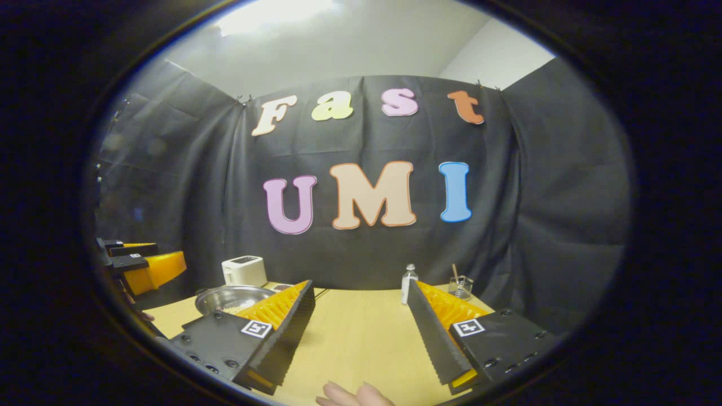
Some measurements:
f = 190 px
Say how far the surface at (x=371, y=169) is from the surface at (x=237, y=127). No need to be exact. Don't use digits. Eighty-nine centimetres
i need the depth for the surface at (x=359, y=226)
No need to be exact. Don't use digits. Seventy-eight centimetres
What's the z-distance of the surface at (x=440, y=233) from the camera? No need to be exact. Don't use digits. Seventy-five centimetres
